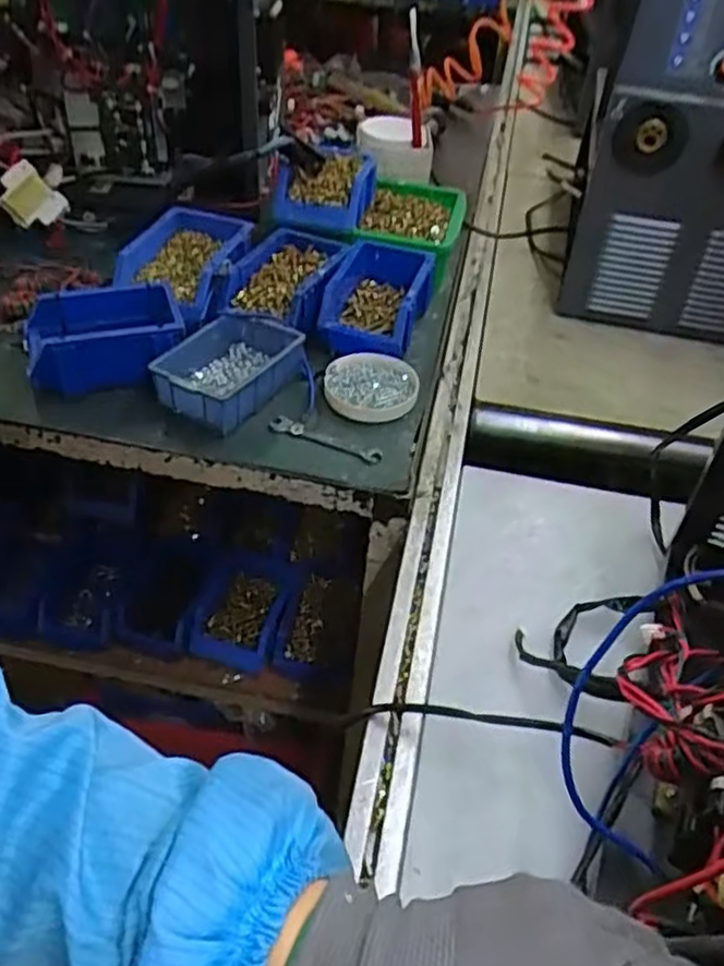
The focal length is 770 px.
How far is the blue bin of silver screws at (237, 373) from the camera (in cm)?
84.6
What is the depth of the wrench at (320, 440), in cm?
79.2
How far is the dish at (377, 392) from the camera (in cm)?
85.8
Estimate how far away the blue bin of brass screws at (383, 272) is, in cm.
93.7
